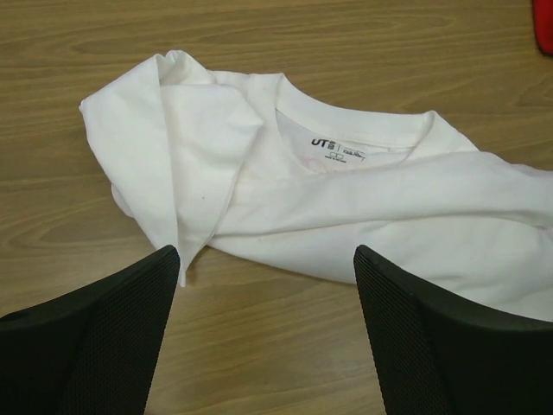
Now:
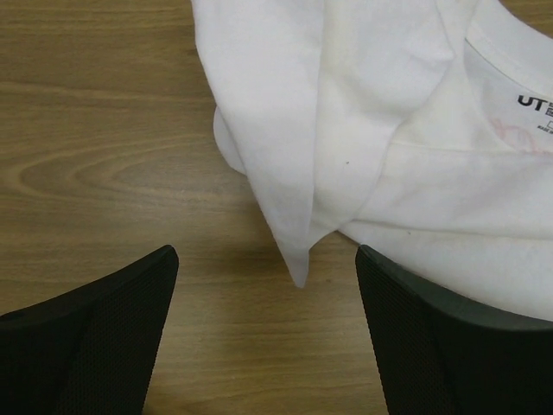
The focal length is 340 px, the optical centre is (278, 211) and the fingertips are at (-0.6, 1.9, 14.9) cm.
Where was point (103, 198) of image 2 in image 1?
[34, 255]
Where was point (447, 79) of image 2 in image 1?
[266, 135]
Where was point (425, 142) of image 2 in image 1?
[260, 177]
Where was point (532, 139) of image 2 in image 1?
[324, 164]
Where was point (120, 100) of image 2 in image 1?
[41, 183]
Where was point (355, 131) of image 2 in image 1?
[210, 178]
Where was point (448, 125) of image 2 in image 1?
[273, 164]
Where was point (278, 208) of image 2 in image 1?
[157, 234]
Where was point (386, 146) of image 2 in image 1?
[231, 184]
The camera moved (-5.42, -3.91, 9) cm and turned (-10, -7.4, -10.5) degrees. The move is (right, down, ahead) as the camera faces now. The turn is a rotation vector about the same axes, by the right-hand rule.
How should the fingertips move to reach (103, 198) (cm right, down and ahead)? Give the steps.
In image 1: (34, 255)
Lens distortion: small
Corrected for the turn = (34, 255) rotated by (10, 7.4, 10.5) degrees = (96, 157)
Parallax in y = 157 - 198 = -41 px
Pixels from centre = 157 - 211 = -54 px
Depth = (focal length * move down - pixels from centre * move ahead) / parallax = (340 * (-3.91) - (-54) * 9) / (-41) = (-1329.4 - (-486)) / (-41) = -843.4 / (-41) = 20.6 cm
Right of the camera ~ -10.8 cm
Down from the camera ~ -0.8 cm
From the fingertips = (right, down, depth) - fingertips = (-10.8, -0.8, 20.6) - (-0.6, 1.9, 14.9) = (-10.2, -2.7, 5.7) cm
Would closing now pinch that exact spot? no
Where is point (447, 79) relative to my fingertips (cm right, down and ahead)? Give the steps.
In image 1: (266, 135)
Lens distortion: small
Corrected for the turn = (266, 135) rotated by (10, 7.4, 10.5) degrees = (331, 72)
Parallax in x = 331 - 447 = -116 px
Pixels from centre = 331 - 278 = 53 px
Depth = (focal length * move right - pixels from centre * move ahead) / parallax = (340 * (-5.42) - 53 * 9) / (-116) = (-1842.8 - 477) / (-116) = -2319.8 / (-116) = 20.0 cm
Right of the camera = (x - centre x) * depth / focal length = (447 - 278) * 20.0 / 340 = 9.9 cm
Down from the camera = (y - centre y) * depth / focal length = (79 - 211) * 20.0 / 340 = -7.8 cm
From the fingertips = (right, down, depth) - fingertips = (9.9, -7.8, 20.0) - (-0.6, 1.9, 14.9) = (10.5, -9.7, 5.1) cm
Would closing now pinch that exact spot? no
